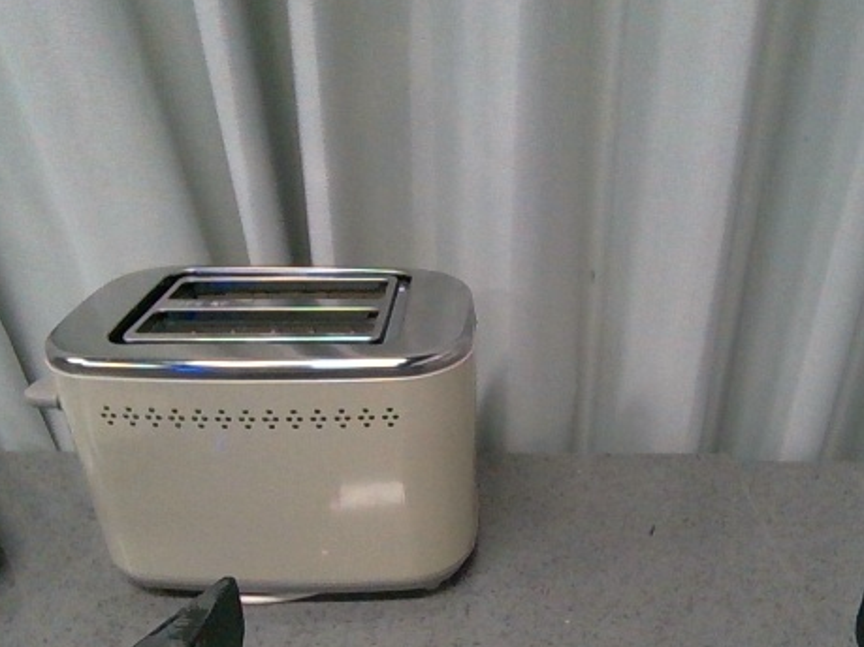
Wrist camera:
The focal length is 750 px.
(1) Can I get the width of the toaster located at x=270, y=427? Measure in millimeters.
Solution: From the image, the width of the toaster located at x=270, y=427 is estimated at 235 millimeters.
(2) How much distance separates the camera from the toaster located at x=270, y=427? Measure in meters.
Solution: The depth of the toaster located at x=270, y=427 is 0.419 meters.
